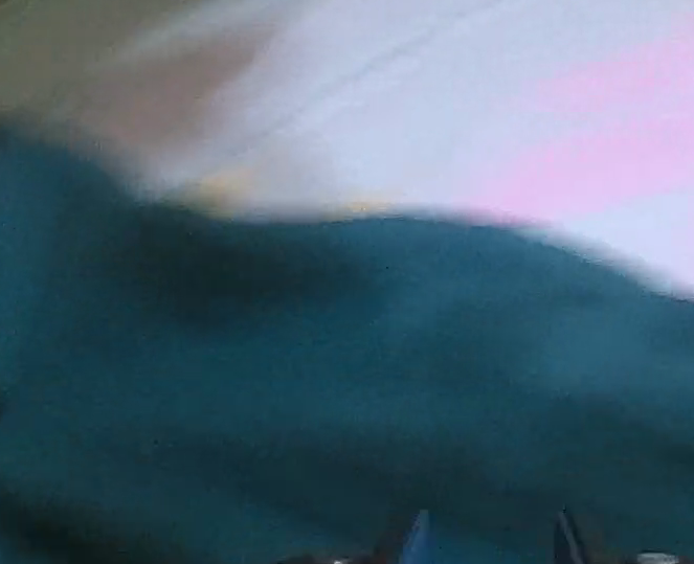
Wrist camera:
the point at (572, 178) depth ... 34.3 cm
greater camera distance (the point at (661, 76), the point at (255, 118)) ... The point at (255, 118)
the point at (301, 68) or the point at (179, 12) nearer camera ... The point at (301, 68)
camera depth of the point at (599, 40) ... 44.7 cm
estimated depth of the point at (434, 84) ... 44.4 cm
